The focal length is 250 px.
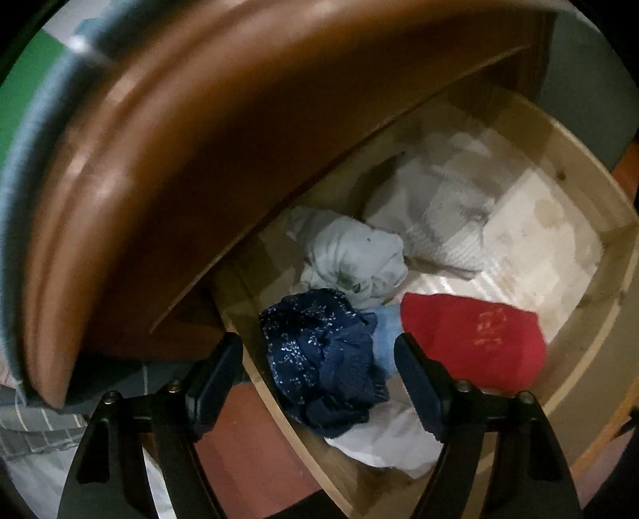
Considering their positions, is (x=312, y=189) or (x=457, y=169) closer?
(x=457, y=169)

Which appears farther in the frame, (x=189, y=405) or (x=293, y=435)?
(x=293, y=435)

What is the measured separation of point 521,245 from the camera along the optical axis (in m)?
0.17

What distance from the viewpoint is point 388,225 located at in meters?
0.22

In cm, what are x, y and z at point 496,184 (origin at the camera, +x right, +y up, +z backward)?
(17.4, 8.6, -18.4)

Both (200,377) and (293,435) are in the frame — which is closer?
(200,377)

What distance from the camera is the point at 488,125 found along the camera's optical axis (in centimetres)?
19.6

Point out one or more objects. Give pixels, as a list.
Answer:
- pale wooden drawer (591, 339)
- red garment (475, 343)

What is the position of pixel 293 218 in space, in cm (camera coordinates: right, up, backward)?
(-2.5, 5.3, -24.3)

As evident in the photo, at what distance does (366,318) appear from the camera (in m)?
0.16

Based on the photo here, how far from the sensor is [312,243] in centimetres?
21.2

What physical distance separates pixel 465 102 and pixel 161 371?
0.41 meters

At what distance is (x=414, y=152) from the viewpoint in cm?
22.2

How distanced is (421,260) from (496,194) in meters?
0.11

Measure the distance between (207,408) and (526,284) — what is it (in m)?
0.24

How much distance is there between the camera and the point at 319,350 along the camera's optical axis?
0.483 feet

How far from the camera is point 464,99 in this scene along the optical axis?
0.675 ft

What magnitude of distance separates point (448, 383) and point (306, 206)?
8.41 inches
